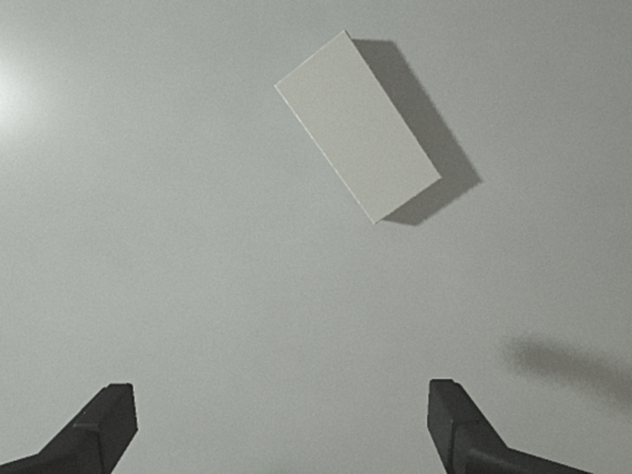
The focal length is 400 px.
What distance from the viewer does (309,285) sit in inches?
9.54

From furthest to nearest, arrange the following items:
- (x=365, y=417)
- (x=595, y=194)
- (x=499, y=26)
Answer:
(x=365, y=417)
(x=595, y=194)
(x=499, y=26)

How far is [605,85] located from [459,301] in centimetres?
14.1

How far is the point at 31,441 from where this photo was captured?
0.27 metres

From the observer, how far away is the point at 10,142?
22.3 cm

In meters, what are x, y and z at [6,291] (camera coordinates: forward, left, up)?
(0.245, 0.190, -0.034)

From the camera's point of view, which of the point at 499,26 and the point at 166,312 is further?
the point at 166,312

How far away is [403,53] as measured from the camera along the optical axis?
0.21m

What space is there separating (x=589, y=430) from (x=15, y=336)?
0.38 metres

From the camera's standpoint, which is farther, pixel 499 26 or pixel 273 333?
pixel 273 333

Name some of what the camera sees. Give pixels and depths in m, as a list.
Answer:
- box [358,127]: 0.200 m

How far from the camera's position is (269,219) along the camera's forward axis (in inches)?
9.15

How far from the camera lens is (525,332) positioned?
0.25 metres

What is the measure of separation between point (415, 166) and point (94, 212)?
0.603 ft

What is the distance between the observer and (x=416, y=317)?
24.7 centimetres

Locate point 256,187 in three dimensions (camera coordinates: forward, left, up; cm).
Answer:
(22.8, 3.4, 2.9)

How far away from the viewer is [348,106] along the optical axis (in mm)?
197

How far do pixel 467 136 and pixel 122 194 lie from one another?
0.20 metres
